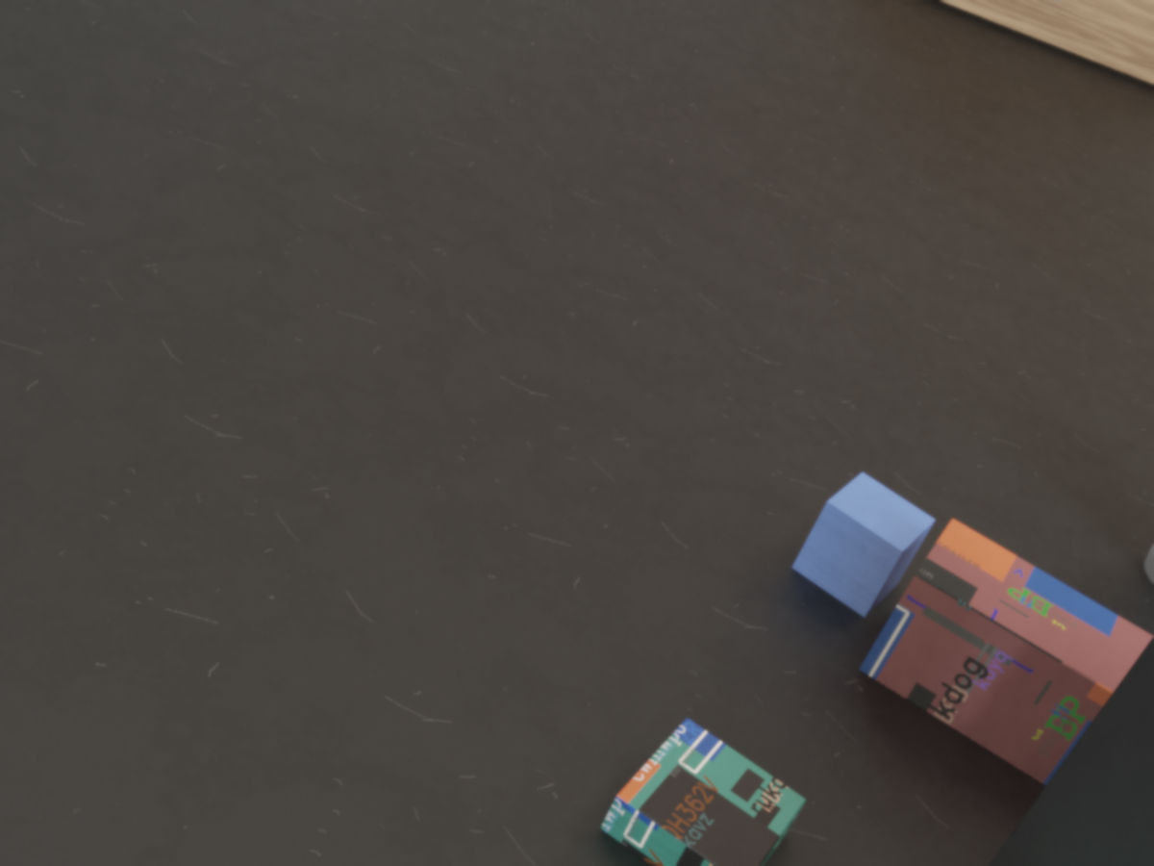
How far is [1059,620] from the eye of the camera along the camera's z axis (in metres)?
0.852

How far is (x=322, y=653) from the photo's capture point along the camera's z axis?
75.1 cm

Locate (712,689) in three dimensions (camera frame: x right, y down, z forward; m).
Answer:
(0.070, 0.133, 0.825)

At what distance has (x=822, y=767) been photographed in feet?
2.639

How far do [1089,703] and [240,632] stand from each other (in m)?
0.433

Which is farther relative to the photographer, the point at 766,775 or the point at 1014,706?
the point at 1014,706

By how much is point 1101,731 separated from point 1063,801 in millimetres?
36

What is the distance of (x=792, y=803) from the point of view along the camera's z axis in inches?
29.13

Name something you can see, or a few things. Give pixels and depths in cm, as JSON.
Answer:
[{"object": "cube", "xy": [863, 544], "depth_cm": 90.8}]

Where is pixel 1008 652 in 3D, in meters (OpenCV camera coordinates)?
(0.227, 0.115, 0.833)

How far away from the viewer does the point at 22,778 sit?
637mm

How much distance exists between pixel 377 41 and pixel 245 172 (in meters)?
0.319

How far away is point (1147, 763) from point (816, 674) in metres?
0.272

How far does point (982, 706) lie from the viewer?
852mm

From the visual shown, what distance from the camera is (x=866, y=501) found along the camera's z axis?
92.7 centimetres

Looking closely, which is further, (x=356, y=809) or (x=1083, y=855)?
(x=356, y=809)

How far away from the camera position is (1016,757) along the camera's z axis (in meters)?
0.854

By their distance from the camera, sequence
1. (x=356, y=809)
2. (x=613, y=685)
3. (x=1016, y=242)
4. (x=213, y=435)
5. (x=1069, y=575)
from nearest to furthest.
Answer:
(x=356, y=809) < (x=613, y=685) < (x=213, y=435) < (x=1069, y=575) < (x=1016, y=242)
